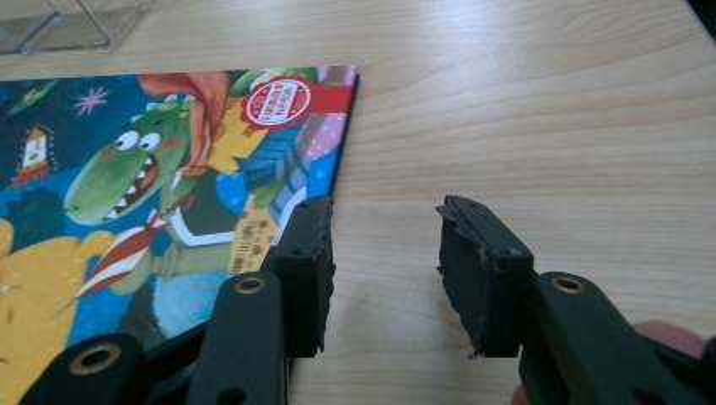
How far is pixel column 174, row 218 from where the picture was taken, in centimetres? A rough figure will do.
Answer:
~15 centimetres
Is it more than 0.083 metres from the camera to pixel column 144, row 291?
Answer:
Yes
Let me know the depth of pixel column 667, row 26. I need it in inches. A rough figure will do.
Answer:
~7 inches
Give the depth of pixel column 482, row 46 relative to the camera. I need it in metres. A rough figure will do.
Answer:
~0.18 metres
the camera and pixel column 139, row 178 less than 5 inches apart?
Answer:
No
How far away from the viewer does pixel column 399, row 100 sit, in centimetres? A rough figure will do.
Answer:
~17 centimetres
